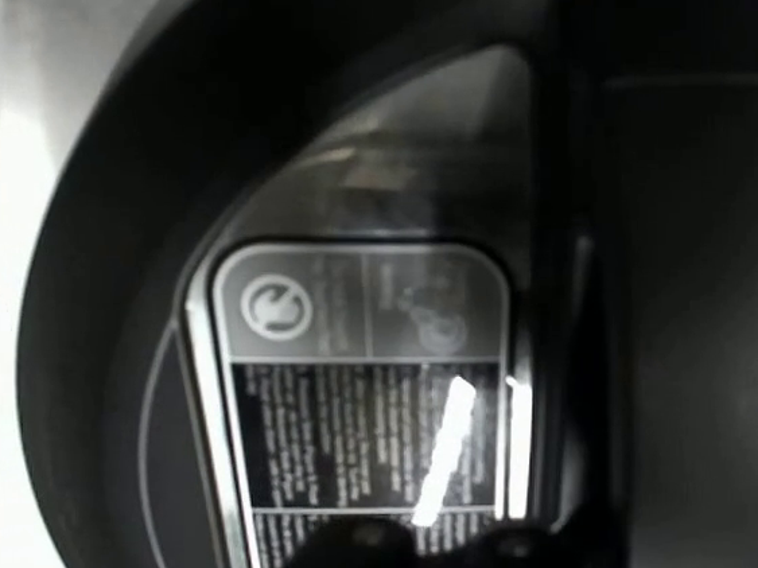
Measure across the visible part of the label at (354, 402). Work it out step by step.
Real span ~ 4.6 cm
Edge pixels: (229, 420), (503, 382)
Apparent span = sqrt((503 - 229)**2 + (420 - 382)**2) = 277 px
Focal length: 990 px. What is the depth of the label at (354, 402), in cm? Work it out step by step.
Distance = focal length * real span / apparent span = 990 * 4.6 / 277 = 16.4 cm
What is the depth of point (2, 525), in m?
0.313
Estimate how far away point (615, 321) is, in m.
0.127
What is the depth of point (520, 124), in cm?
14.4
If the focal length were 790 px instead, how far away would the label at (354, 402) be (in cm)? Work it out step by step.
Distance = focal length * real span / apparent span = 790 * 4.6 / 277 = 13.1 cm
